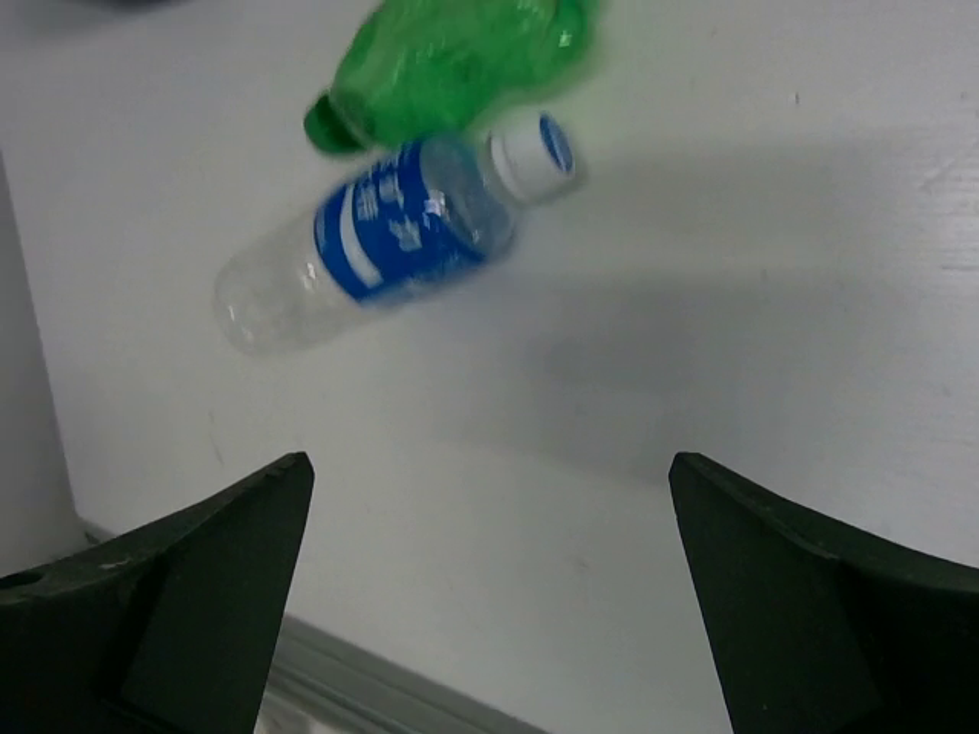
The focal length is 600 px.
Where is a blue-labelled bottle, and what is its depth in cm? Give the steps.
Position in the image: (430, 214)
Endpoints: (365, 171), (423, 292)
Span in the image = √((423 - 365)² + (292 - 171)²) = 134 px
Actual span ≈ 5.8 cm
Depth = focal length × actual span / span in the image = 600 × 5.8 / 134 = 26.0 cm
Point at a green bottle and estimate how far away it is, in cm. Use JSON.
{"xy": [426, 64], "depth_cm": 25.1}
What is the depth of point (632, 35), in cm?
24.4
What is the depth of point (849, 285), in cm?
22.3
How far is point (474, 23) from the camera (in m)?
0.23
